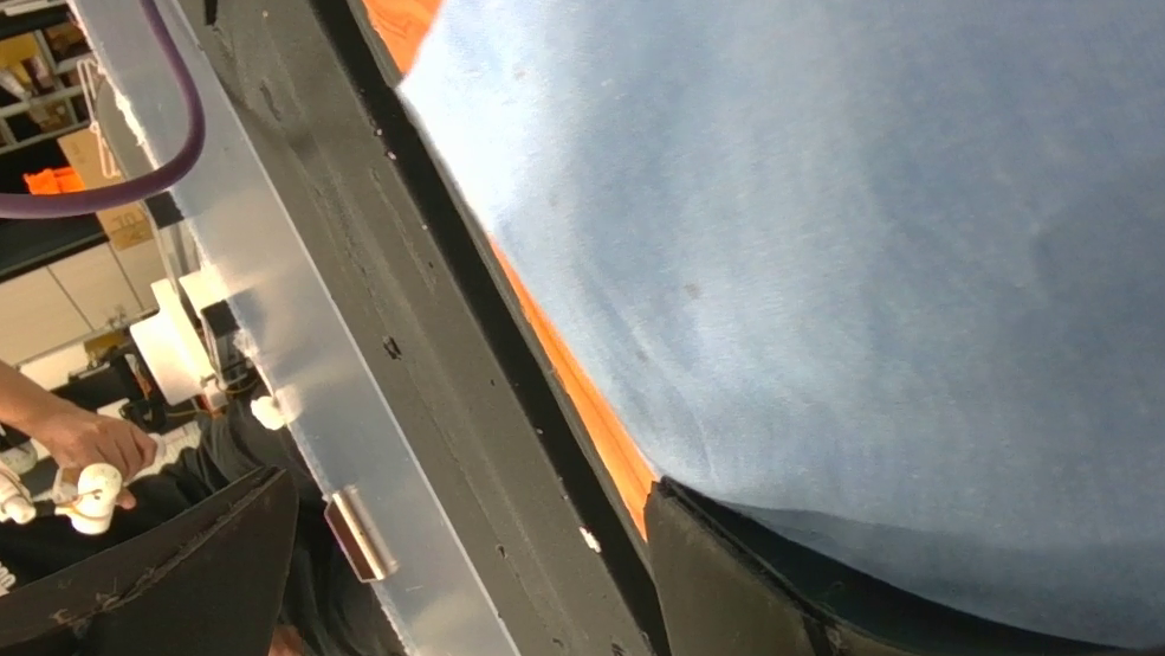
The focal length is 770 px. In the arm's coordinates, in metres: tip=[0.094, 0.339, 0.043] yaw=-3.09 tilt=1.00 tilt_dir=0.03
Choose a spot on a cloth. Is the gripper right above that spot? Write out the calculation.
Cloth: pixel (853, 194)
Spot straight below the gripper: (608, 409)
Gap right in the picture ≈ 0.034 m
Gap up in the picture ≈ 0.075 m
Picture right, in the arm's axes = (cos(yaw), sin(yaw)) = (cos(-3.09), sin(-3.09)) = (-0.999, -0.052)
Picture up, in the arm's axes = (-sin(yaw), cos(yaw)) = (0.052, -0.999)
Move = gap right · picture right + gap up · picture up = 0.034 · (-0.999, -0.052) + 0.075 · (0.052, -0.999) = (-0.030, -0.077) m
Target = tip + move = (0.094, 0.339) + (-0.030, -0.077) = (0.064, 0.262) m
Distance to move = √((-0.030)² + (-0.077)²) = 0.083 m
Lined up (within 0.02 m)? 0.083 ≥ 0.02, so no
